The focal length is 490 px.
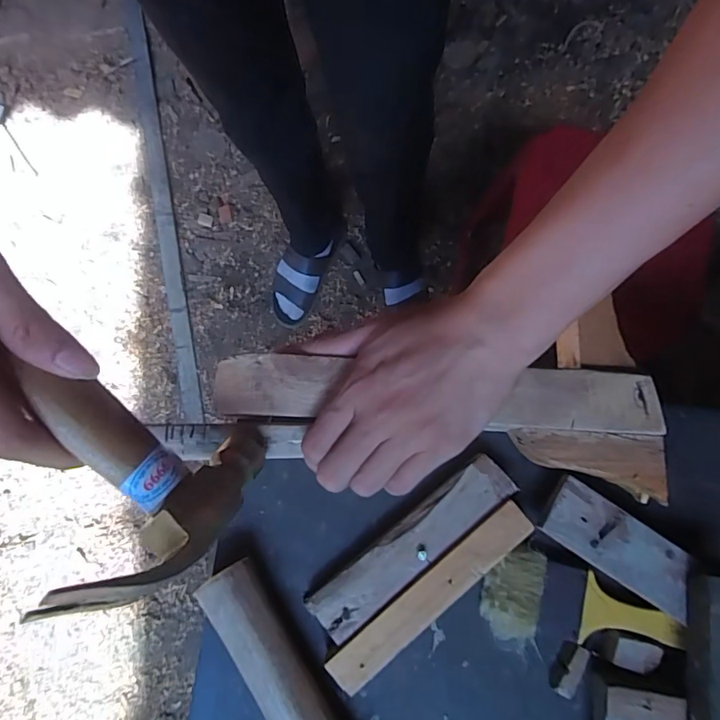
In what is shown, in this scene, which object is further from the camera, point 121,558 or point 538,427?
point 121,558

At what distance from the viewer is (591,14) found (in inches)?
49.78

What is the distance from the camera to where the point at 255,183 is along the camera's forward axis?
119.3 cm

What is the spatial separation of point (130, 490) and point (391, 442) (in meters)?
0.130

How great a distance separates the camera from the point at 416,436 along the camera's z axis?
26.6 centimetres

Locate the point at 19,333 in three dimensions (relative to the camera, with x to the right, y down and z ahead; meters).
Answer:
(-0.143, -0.011, 0.204)

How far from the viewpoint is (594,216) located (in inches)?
8.60

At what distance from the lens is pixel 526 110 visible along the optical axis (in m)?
1.188

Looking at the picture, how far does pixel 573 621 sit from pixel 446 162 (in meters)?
1.056

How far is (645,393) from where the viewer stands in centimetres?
30.5

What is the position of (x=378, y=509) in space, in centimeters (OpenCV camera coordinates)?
(1.2, 9.9, 32.2)

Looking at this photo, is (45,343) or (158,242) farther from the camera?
(158,242)

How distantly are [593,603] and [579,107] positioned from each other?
1227mm

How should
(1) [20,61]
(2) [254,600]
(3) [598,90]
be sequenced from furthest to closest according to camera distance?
(1) [20,61] → (3) [598,90] → (2) [254,600]

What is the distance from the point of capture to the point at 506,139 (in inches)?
46.35

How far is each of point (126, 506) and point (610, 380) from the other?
42.85 inches

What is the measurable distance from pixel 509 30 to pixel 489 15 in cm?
6.8

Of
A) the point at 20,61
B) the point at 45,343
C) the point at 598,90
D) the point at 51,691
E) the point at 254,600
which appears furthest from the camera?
the point at 20,61

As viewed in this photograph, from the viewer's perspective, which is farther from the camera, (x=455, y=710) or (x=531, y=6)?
(x=531, y=6)

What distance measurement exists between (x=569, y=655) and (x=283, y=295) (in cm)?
91.9

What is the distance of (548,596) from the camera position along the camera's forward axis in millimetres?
308

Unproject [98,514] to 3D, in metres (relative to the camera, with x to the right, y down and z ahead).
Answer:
(-0.586, 0.347, 1.094)

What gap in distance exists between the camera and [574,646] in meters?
0.311
